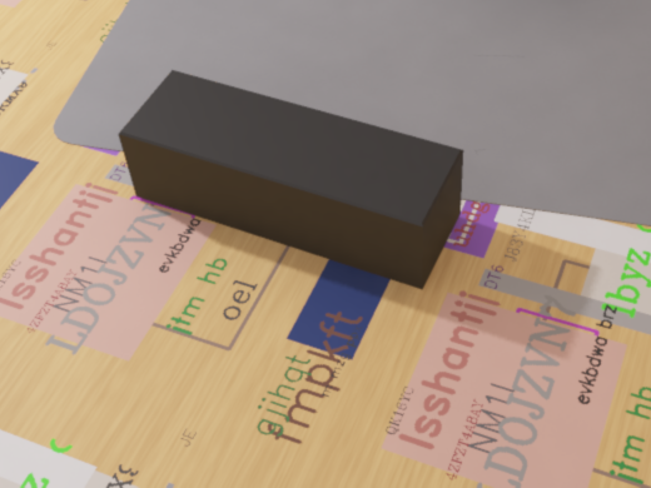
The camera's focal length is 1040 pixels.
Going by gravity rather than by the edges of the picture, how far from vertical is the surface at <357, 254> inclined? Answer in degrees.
0 degrees

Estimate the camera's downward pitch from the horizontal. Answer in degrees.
50 degrees

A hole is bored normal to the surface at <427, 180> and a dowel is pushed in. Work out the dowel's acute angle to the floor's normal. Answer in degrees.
0 degrees

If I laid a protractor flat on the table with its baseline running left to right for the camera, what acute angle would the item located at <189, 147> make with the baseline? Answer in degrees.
25 degrees

